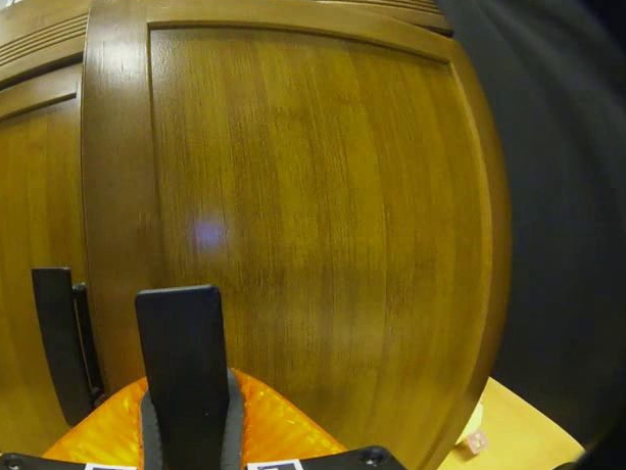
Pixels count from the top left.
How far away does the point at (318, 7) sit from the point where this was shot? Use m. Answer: approx. 0.157 metres
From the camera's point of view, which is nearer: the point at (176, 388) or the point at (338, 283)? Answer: the point at (176, 388)
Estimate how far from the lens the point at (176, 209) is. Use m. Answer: approx. 0.137 metres
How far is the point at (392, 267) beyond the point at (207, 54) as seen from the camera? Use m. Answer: approx. 0.039 metres
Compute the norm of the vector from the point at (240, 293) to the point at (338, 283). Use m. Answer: approx. 0.050 metres
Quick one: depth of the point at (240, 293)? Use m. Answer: approx. 0.150 metres
